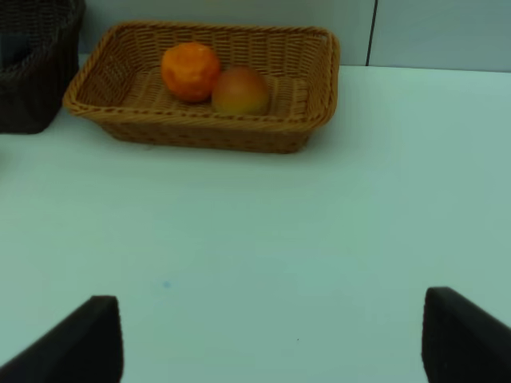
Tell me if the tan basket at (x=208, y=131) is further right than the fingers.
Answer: No.
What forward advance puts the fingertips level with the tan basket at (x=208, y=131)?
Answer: 42.0 cm more.
